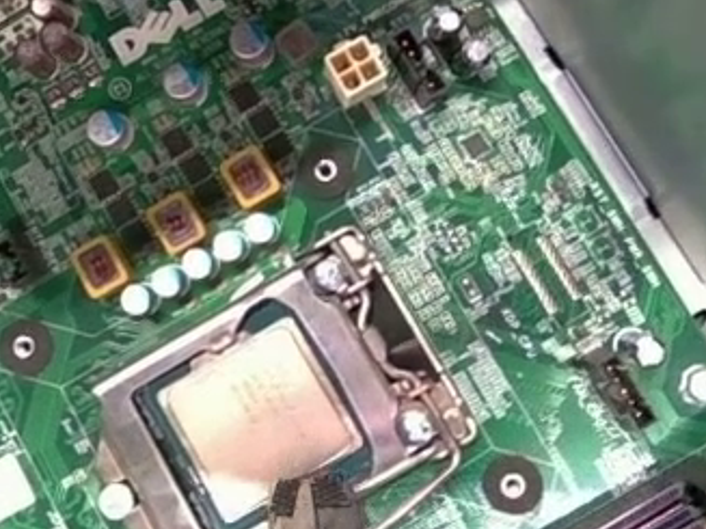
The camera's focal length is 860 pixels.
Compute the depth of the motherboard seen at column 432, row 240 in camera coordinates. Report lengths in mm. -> Around 186 millimeters.
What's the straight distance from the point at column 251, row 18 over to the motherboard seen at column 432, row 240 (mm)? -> Around 63 millimeters.
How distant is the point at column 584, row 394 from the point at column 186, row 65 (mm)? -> Around 108 millimeters.
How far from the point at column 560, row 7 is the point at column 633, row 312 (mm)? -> Around 66 millimeters.
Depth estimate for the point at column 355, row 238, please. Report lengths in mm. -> Around 182 millimeters.
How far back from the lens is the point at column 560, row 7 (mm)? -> Around 180 millimeters.
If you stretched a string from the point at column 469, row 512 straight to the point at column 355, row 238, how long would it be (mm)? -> Around 61 millimeters.
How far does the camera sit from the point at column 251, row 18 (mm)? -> Around 185 millimeters.
